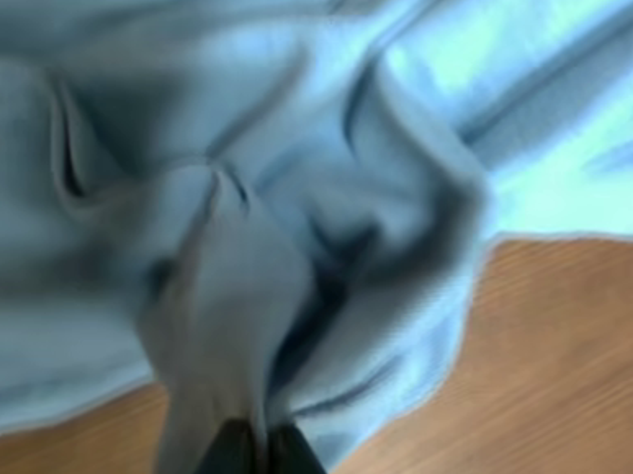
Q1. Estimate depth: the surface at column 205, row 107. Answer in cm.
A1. 16.3cm

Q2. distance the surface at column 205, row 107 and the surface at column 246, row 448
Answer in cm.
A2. 11.3cm

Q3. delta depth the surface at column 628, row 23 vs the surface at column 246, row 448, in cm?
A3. 11.9cm

